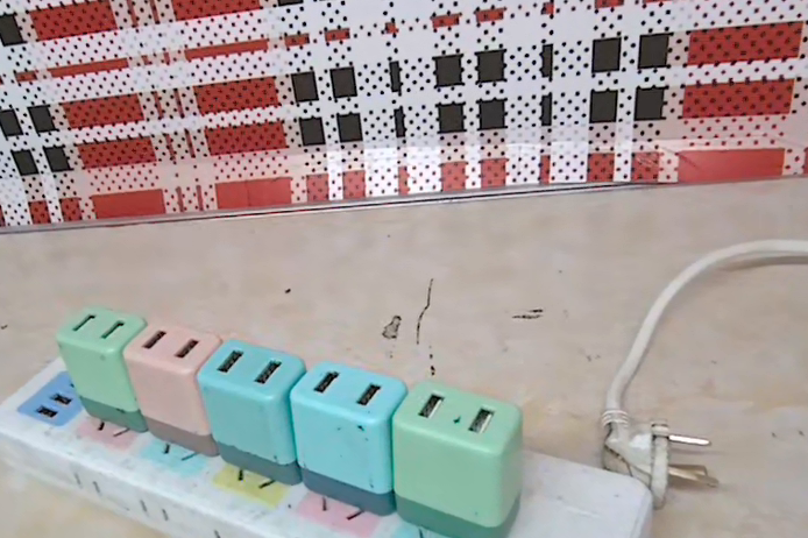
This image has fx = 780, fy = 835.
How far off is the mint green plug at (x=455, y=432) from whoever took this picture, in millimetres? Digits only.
258
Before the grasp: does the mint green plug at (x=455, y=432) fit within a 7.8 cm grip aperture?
yes
